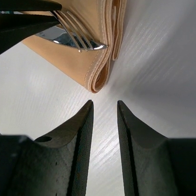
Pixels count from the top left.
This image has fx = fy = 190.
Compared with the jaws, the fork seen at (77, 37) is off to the left.
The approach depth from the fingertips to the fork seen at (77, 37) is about 1.2 in.
